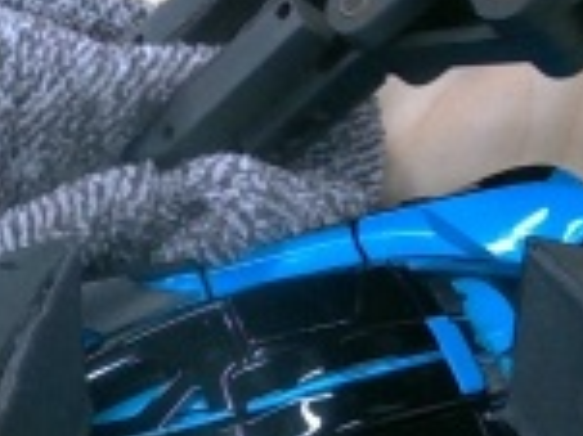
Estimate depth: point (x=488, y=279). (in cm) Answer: 11.2cm.
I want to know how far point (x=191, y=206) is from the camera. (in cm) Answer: 12.7cm.
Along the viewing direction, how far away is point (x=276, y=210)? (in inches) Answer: 5.1in.
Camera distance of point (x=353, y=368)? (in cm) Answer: 9.5cm.
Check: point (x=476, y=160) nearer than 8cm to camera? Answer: No.
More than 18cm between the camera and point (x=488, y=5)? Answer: No.
